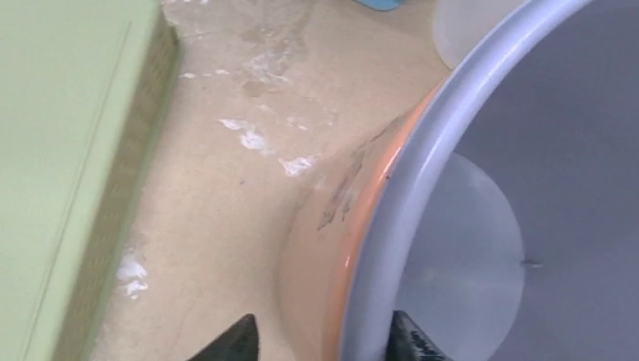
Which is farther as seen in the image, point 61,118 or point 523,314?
point 523,314

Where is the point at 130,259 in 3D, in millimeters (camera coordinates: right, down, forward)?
(-127, 54, 365)

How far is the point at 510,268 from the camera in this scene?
316mm

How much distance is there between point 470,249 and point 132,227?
22.2 cm

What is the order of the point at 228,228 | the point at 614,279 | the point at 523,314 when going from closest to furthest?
the point at 614,279 < the point at 523,314 < the point at 228,228

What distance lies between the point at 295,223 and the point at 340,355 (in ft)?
0.84

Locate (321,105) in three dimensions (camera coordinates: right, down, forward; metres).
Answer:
(0.003, -0.054, 0.400)

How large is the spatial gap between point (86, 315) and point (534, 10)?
0.30m

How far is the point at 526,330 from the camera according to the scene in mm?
297

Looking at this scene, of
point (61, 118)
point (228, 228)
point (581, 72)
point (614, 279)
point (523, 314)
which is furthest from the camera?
point (228, 228)

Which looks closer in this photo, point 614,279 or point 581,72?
point 581,72

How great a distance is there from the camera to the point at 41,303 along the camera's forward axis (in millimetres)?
275

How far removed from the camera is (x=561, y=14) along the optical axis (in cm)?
12.8

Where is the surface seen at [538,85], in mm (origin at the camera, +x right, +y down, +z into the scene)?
(92, -40, 222)

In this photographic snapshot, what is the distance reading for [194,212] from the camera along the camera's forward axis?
376 mm

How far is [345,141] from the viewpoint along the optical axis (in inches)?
15.83

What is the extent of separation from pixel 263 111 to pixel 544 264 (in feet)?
0.71

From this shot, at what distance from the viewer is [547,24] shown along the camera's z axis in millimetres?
127

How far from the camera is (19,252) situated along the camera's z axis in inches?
10.83

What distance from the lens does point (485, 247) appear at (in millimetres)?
317

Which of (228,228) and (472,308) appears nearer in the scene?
(472,308)

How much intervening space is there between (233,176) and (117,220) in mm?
83

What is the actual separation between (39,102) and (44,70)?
0.02 meters
